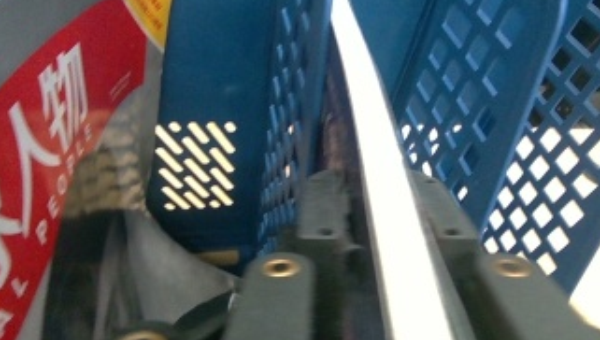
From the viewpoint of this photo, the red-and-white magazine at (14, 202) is 10 cm away.
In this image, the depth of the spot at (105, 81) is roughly 16 cm.
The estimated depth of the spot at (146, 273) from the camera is 25 cm.
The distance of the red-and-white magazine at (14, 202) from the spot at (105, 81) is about 7 cm.
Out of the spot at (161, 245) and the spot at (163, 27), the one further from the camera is the spot at (161, 245).
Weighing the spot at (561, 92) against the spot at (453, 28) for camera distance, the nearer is the spot at (453, 28).
